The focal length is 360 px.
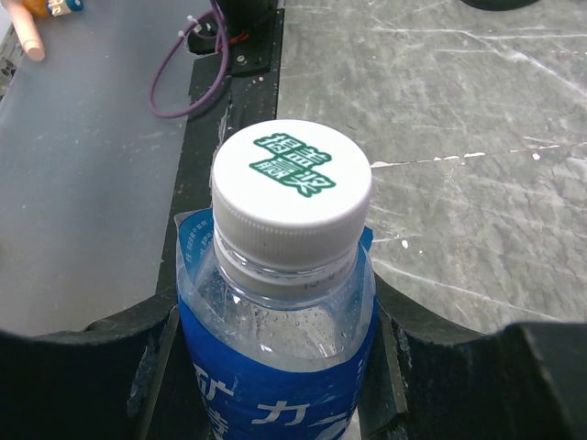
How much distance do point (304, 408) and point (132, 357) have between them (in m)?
0.038

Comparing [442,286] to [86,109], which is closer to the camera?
[442,286]

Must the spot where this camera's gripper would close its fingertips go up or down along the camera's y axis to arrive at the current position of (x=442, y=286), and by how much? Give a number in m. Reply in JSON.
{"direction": "down", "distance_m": 0.039}

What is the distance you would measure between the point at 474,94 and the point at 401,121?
0.253 feet

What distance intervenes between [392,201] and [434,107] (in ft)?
0.376

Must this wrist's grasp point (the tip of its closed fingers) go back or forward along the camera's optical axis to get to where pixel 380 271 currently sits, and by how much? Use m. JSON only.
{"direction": "forward", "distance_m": 0.171}

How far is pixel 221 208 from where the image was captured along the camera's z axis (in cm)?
6.1

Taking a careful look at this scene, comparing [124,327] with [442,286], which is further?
[442,286]

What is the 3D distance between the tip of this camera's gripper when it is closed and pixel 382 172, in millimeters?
235

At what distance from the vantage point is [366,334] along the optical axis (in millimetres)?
84

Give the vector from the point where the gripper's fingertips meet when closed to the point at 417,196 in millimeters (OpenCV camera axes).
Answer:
(116, -39, 189)

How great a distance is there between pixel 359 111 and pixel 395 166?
0.082 metres

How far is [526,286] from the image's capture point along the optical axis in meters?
0.284

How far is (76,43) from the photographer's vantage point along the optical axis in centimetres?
61.3

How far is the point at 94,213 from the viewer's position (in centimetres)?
44.3

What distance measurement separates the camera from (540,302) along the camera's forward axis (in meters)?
0.277

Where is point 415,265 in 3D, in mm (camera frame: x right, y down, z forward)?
(101, 41, 314)

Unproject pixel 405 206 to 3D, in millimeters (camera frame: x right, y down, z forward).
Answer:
(99, -11, 338)

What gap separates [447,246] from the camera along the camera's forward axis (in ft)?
1.028

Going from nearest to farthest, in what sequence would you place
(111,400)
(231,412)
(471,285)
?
(111,400), (231,412), (471,285)

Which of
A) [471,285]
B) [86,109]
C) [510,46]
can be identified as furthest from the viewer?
[86,109]

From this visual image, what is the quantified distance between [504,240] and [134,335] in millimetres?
310

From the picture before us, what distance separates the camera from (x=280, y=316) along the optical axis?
0.075 m

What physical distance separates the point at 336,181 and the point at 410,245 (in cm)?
27.9

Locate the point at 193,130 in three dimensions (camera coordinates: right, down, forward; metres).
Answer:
(-0.134, -0.110, 0.450)

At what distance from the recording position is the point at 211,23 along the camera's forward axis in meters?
0.522

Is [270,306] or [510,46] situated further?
[510,46]
